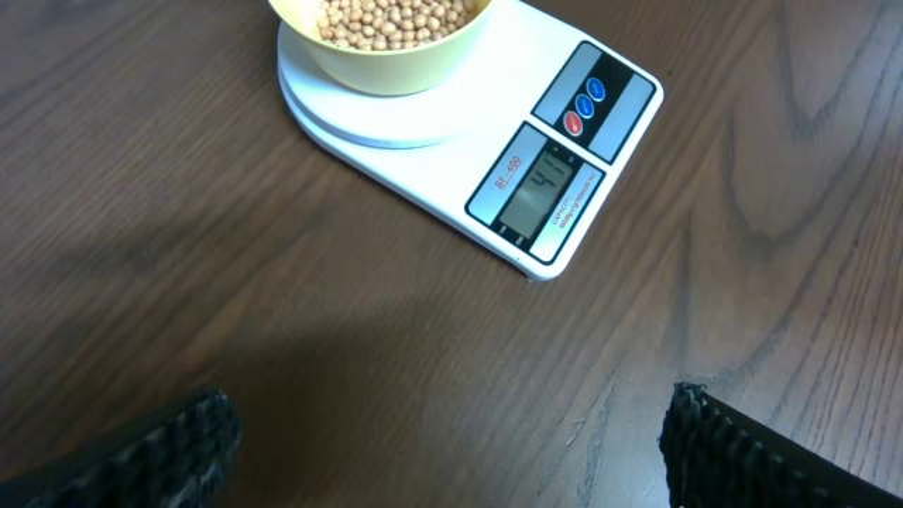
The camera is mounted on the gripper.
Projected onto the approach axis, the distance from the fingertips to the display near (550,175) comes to 0.176 m.
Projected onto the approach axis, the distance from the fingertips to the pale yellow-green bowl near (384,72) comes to 0.161 m.
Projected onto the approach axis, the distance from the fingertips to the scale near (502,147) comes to 0.184 m.
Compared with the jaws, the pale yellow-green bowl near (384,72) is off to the left.
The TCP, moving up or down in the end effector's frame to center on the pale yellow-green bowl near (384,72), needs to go 0.054 m up.
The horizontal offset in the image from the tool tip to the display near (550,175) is 0.054 m right.
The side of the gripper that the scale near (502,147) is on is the right.
